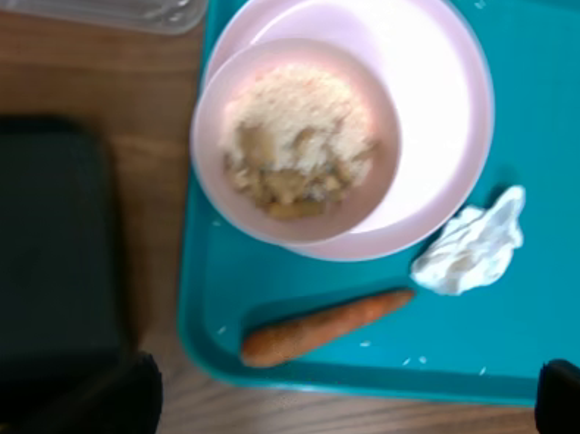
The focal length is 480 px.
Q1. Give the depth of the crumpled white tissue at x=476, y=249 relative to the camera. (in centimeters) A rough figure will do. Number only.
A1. 31

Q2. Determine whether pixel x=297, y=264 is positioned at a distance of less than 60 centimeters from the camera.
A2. Yes.

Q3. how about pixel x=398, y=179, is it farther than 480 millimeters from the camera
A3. No.

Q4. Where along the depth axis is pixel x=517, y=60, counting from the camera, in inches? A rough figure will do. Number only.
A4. 12

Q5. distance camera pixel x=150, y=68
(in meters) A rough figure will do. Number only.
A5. 0.32

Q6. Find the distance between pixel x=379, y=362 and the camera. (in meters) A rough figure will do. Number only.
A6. 0.35

